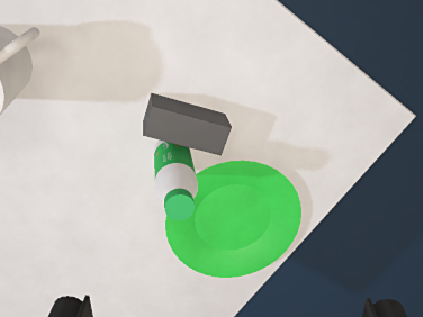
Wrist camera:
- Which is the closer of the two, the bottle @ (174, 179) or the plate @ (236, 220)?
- the bottle
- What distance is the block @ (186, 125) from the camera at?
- 49.2 cm
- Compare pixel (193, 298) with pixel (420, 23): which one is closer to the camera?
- pixel (193, 298)
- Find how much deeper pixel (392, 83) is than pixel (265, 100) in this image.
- 77.8 cm
